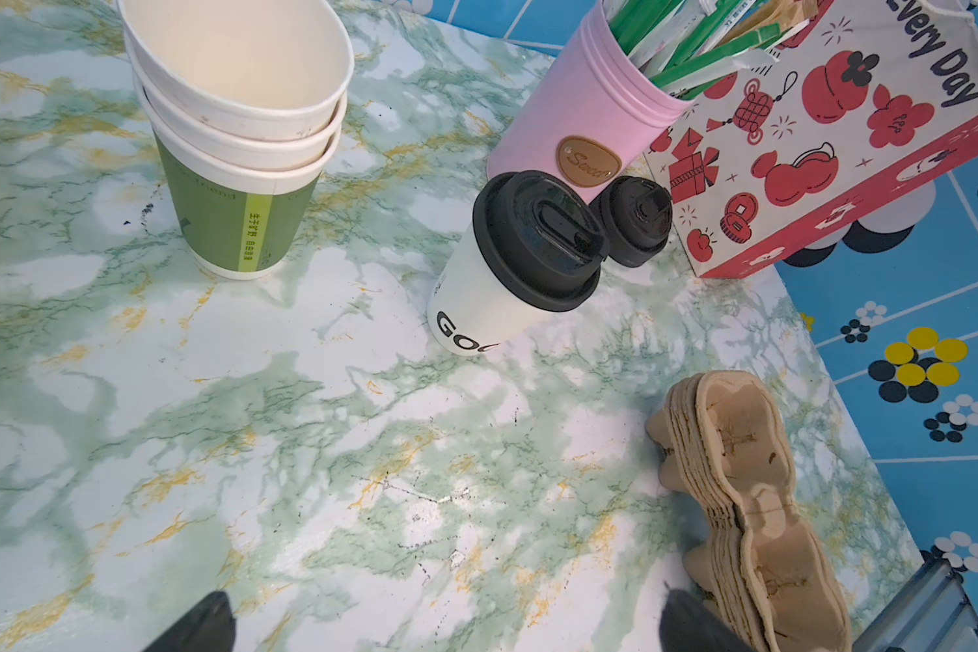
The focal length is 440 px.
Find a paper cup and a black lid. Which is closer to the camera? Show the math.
Paper cup: at (250, 63), depth ≈ 22.6 cm
Black lid: at (537, 229), depth ≈ 24.9 cm
Comparison: 22.6 < 24.9
Closer: paper cup
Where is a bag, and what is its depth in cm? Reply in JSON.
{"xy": [888, 95], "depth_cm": 38.5}
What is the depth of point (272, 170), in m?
0.198
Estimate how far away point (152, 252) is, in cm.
27.1
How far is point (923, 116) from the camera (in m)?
0.371
